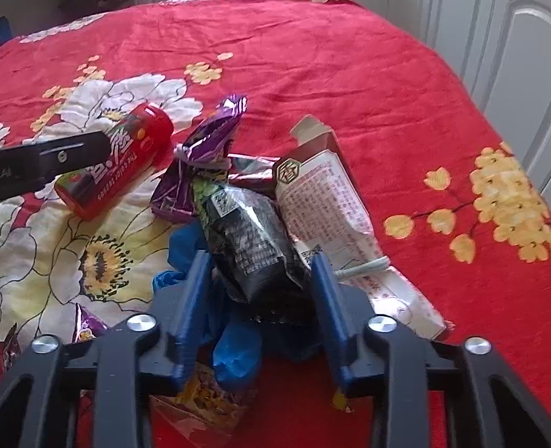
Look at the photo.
How far off is the point at [89, 255] from the point at [332, 169]? (Unit: inches) Tell me briefly.
=> Best guess: 5.6 inches.
Looking at this photo, would you say the point at [391, 19] is nearer to the camera than the point at [283, 298]? Answer yes or no.
=> no
Which is further off, the point at [89, 255] or the point at [515, 356]? Tell me briefly.
=> The point at [89, 255] lies farther out.
